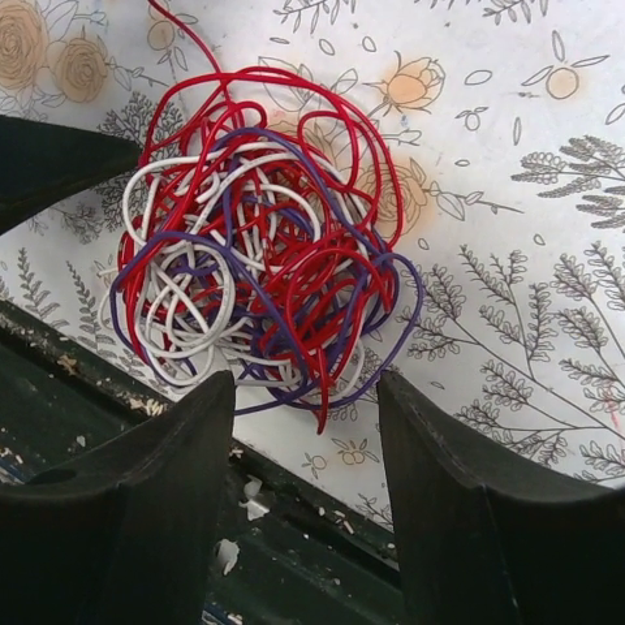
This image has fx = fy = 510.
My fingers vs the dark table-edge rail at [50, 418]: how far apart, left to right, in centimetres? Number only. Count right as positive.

-13.2

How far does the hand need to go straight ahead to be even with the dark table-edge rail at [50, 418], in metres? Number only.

0.046

